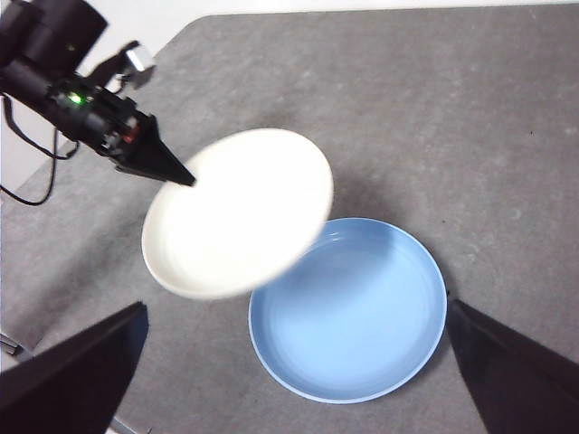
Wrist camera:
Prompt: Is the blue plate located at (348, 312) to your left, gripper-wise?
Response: No.

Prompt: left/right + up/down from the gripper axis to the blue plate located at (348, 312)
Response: 2.1 inches right, then 6.8 inches down.

